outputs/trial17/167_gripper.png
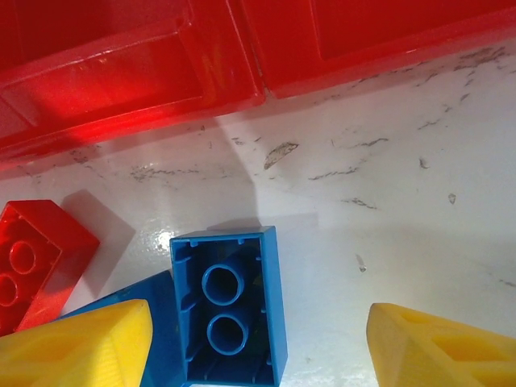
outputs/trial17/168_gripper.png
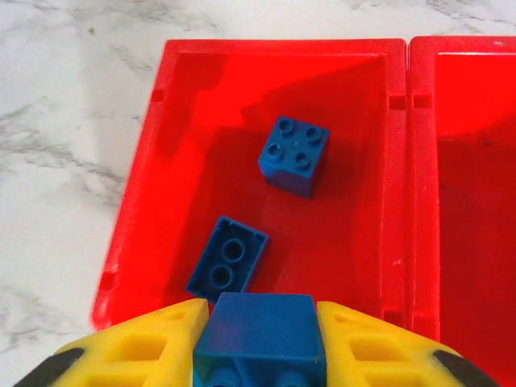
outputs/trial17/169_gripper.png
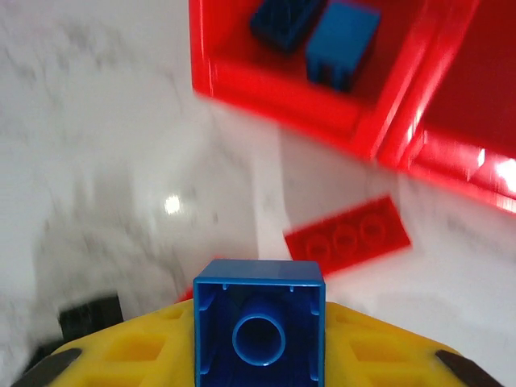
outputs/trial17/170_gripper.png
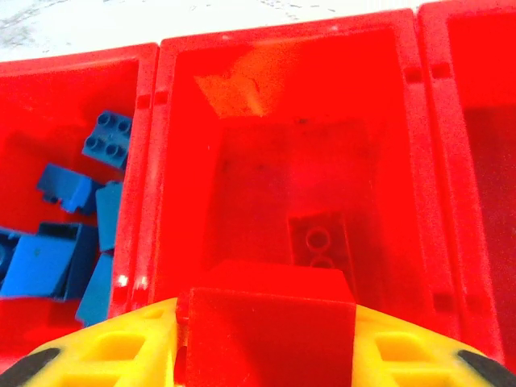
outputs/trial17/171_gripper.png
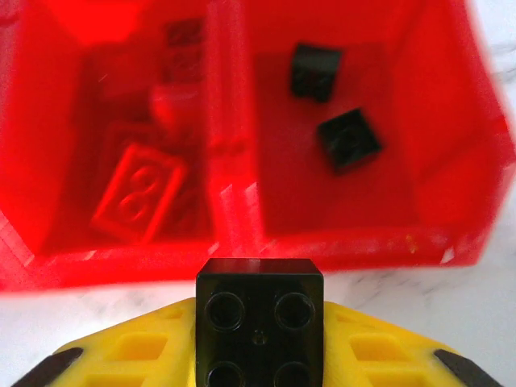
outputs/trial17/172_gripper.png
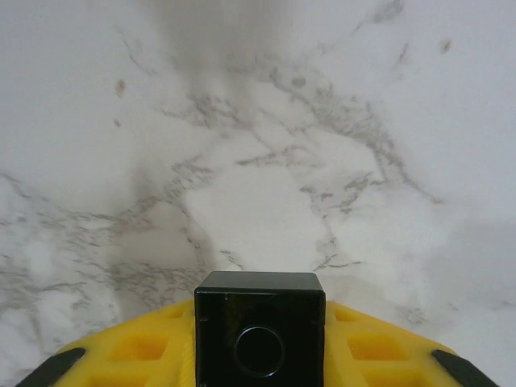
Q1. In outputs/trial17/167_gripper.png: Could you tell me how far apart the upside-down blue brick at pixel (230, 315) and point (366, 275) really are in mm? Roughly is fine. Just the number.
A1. 49

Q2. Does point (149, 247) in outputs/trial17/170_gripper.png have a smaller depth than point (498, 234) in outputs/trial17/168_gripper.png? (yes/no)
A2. yes

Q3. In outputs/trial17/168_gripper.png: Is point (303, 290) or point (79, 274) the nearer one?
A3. point (303, 290)

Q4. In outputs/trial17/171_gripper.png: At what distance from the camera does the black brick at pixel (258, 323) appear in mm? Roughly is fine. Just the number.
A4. 74

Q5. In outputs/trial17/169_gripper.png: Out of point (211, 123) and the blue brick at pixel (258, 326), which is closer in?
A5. blue brick at pixel (258, 326)

